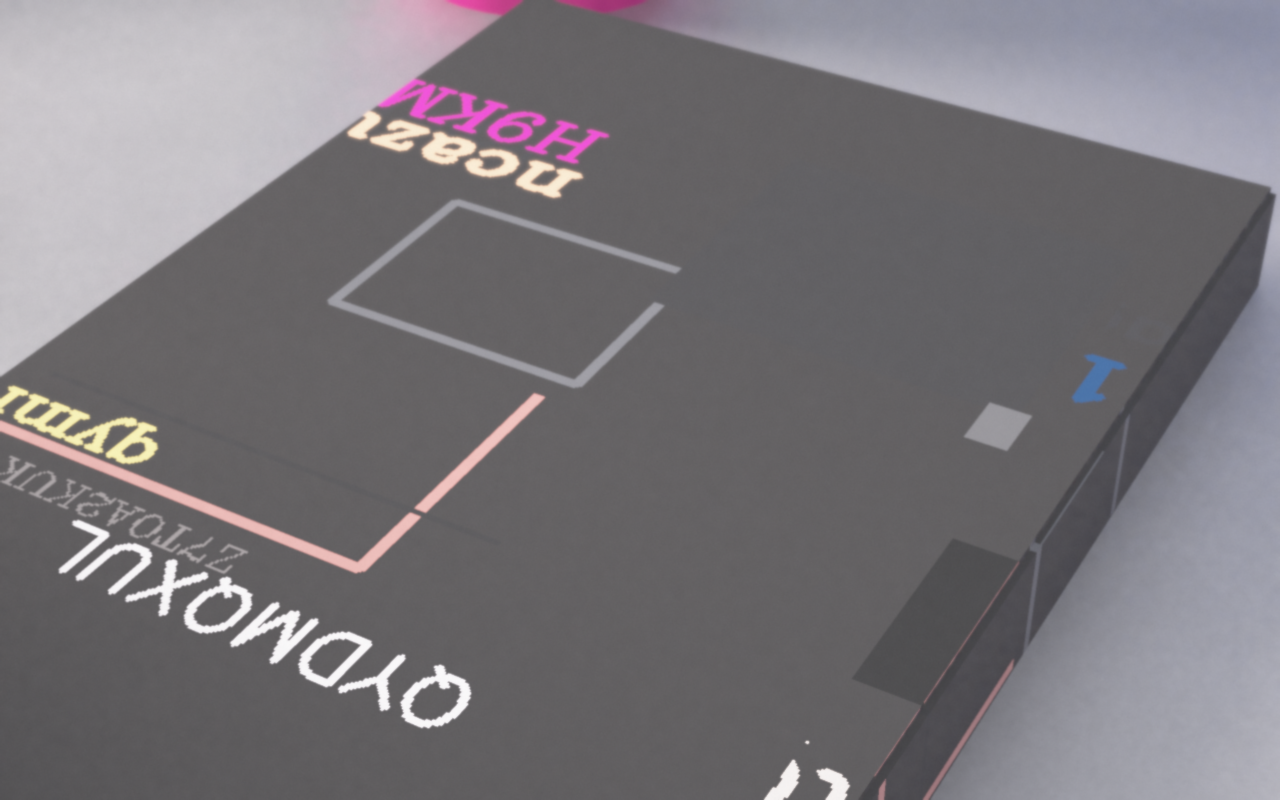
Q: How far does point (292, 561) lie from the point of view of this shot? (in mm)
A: 283
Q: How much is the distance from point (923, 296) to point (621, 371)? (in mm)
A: 49
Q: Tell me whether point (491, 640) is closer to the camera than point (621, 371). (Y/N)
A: Y
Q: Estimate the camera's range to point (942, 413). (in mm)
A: 309
